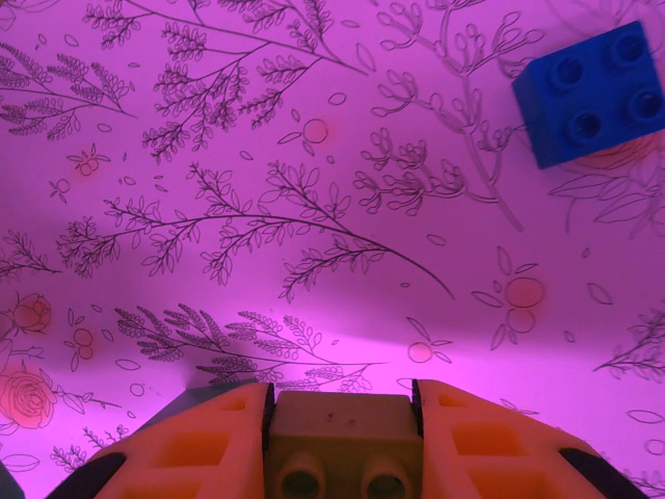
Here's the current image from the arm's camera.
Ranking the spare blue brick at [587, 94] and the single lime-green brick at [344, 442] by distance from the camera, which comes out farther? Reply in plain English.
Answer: The spare blue brick, by depth.
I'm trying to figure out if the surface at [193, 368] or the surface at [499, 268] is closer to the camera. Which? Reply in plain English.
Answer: The surface at [499, 268] is nearer.
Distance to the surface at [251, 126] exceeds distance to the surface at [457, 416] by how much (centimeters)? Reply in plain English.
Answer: Around 7.9 centimeters deeper.
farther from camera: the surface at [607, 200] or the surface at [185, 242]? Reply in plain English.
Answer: I think the surface at [185, 242].
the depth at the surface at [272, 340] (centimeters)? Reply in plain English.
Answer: It's about 15.8 centimeters away.
